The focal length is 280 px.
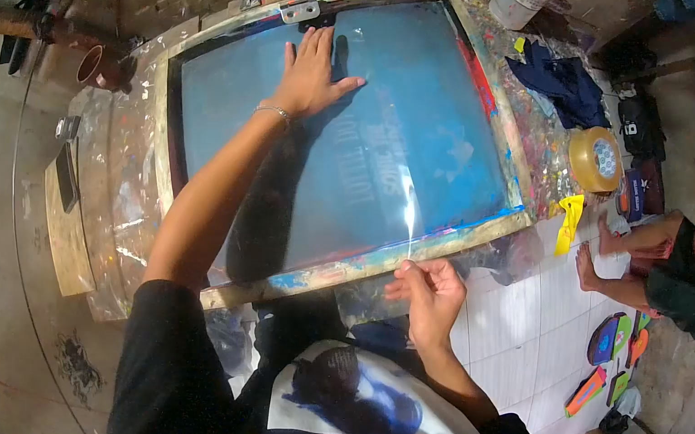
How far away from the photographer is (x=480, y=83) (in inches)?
14.49

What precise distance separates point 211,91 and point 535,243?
1.041 metres

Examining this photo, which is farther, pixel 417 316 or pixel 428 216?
pixel 428 216

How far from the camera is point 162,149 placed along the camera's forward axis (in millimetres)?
352

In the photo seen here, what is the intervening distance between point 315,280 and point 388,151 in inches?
8.01

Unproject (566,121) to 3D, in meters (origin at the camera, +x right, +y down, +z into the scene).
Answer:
(0.415, -0.186, 0.382)

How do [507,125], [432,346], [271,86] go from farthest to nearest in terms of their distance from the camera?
[271,86]
[507,125]
[432,346]

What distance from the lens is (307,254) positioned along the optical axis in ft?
1.274

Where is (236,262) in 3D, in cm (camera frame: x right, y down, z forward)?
(-16.3, 6.6, 38.4)

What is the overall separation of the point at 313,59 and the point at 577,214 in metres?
0.526

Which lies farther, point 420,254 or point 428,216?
point 428,216

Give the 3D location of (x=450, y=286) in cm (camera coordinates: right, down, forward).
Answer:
(12.7, 8.5, 32.0)

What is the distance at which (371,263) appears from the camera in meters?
0.349

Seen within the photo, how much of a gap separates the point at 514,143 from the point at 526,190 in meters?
0.072

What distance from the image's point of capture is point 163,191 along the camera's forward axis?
354 mm

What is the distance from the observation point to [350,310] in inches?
15.59

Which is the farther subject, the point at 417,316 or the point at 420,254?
the point at 420,254

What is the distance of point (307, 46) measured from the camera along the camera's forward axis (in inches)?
13.77

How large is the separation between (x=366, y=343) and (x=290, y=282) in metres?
0.170

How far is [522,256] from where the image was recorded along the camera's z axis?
876 millimetres

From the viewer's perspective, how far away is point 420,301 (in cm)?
30.5

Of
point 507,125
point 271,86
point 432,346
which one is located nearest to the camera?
point 432,346

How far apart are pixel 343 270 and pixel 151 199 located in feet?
1.156
